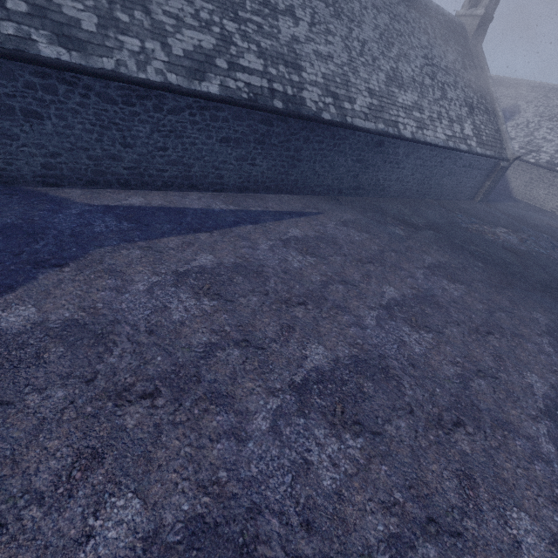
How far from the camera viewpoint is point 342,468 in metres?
3.53

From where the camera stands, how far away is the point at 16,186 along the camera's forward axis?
23.2ft

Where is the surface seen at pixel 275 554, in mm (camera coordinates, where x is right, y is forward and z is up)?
(-39, 2748, -2718)

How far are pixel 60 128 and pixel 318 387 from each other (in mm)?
8385

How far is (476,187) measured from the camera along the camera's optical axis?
1866cm

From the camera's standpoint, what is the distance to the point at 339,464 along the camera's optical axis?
356 centimetres

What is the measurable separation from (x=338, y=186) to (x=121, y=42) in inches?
345

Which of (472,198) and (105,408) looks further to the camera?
(472,198)

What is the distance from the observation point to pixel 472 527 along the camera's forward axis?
3.34 metres

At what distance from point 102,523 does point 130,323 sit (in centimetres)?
260

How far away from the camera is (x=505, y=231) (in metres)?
14.7

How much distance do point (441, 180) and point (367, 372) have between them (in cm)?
1554

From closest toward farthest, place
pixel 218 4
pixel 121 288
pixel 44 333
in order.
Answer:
1. pixel 44 333
2. pixel 121 288
3. pixel 218 4

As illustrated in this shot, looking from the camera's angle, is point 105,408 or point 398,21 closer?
point 105,408

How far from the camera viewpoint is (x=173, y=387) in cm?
386

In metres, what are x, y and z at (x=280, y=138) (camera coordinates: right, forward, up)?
(0.05, 9.73, 4.91)

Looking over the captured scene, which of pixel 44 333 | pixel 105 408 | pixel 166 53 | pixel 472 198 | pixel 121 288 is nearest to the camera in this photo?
pixel 105 408

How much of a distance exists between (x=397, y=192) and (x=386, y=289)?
379 inches

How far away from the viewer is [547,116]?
25.2 meters

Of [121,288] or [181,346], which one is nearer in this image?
[181,346]

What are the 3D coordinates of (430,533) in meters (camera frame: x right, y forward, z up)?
(1.73, 3.19, -2.91)

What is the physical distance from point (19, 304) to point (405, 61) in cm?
1745

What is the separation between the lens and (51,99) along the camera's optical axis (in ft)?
21.1
